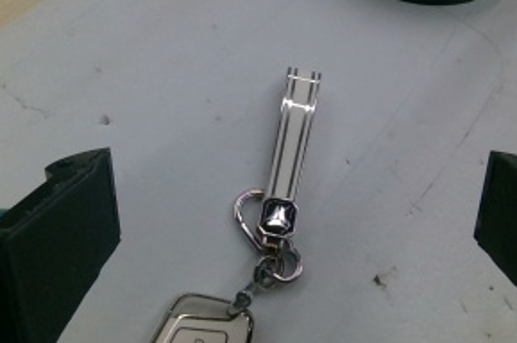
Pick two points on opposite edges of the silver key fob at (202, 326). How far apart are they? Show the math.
Physical size ≈ 3.6 cm
Edges: (161, 326), (253, 326)
Size in pixels = 253 - 161 = 92 px
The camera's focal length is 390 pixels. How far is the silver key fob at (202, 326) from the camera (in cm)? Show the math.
Depth = focal length * physical size / size in pixels = 390 * 3.6 / 92 = 15.3 cm
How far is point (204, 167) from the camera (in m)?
0.194
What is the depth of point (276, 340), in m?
0.162
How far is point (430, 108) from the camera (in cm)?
21.5
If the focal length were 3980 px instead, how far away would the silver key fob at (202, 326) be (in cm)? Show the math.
Depth = focal length * physical size / size in pixels = 3980 * 3.6 / 92 = 155.7 cm
